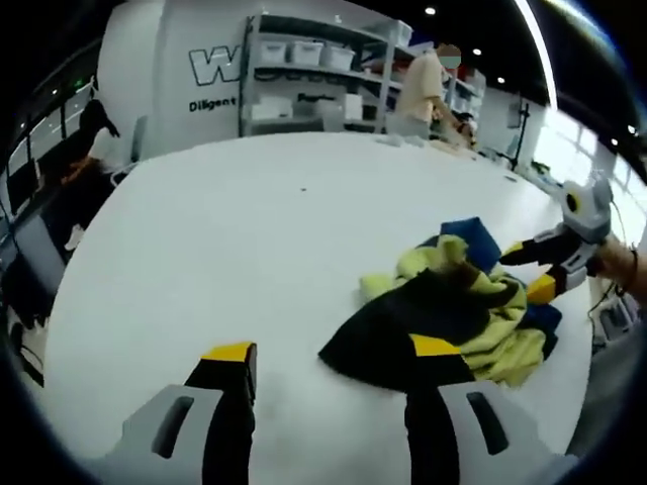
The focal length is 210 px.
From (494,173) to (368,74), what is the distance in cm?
190.6

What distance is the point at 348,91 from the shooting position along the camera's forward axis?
7.905 ft

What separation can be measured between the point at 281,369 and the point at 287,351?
0.054 feet

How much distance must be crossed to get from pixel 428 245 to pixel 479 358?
0.124 m

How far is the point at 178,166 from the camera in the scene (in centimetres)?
48.8

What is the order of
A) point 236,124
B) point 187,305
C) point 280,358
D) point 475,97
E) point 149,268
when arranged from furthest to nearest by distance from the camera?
point 475,97 > point 236,124 > point 149,268 > point 187,305 > point 280,358

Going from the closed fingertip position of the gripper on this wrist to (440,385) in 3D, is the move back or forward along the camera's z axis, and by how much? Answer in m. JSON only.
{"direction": "back", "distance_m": 0.066}

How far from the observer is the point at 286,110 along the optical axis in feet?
6.177

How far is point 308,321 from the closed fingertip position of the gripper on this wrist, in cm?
5.6

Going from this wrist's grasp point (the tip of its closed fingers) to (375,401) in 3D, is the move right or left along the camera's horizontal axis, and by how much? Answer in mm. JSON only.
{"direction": "right", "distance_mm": 37}

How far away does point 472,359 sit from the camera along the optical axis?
0.118 metres

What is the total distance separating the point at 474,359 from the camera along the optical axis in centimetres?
11.7

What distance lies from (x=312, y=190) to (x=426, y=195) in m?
0.246

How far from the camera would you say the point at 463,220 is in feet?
0.619

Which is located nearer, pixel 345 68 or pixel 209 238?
pixel 209 238

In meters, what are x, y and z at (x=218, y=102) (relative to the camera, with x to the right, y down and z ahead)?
(-1.184, -1.516, 1.743)

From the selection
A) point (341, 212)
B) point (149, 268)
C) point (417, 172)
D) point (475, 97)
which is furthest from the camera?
point (475, 97)

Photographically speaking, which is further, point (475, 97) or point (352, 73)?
point (475, 97)

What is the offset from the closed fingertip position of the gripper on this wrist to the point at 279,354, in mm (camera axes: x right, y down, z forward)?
(-35, 37, 25)

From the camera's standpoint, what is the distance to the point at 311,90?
86.24 inches

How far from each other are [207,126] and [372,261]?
246.0 cm

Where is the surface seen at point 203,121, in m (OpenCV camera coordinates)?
(-1.350, -1.310, 1.776)

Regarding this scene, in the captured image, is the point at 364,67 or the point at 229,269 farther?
the point at 364,67

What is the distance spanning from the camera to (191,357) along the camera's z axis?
5.14 inches

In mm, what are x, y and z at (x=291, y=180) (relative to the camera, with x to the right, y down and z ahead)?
(-73, -124, 413)

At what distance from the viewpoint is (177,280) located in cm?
18.9

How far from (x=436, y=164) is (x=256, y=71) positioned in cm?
217.7
